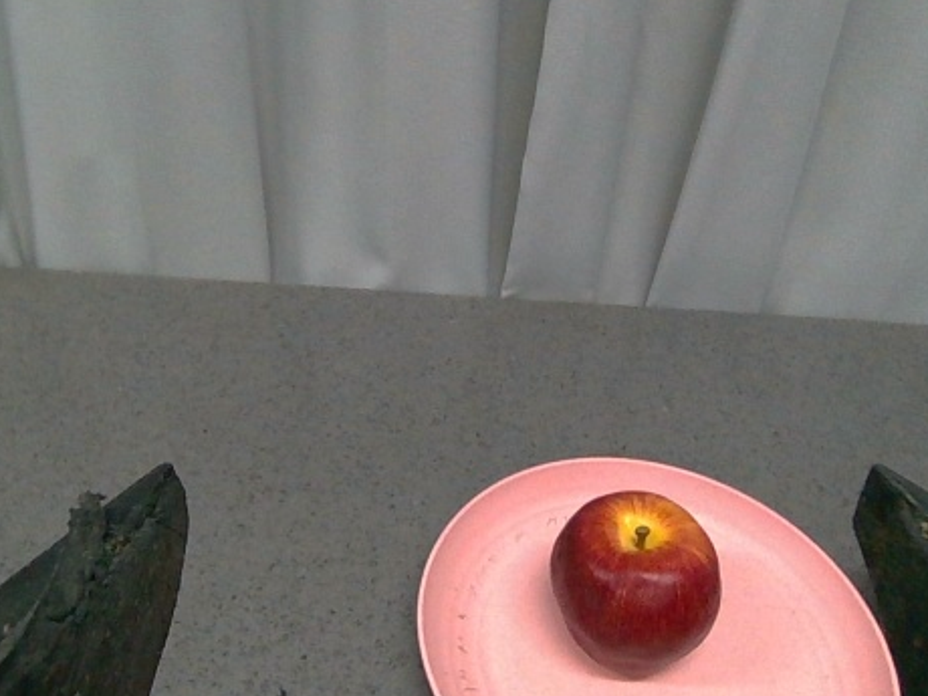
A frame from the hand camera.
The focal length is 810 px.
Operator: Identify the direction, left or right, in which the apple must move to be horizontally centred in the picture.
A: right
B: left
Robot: B
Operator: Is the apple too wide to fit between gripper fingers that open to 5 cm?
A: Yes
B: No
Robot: A
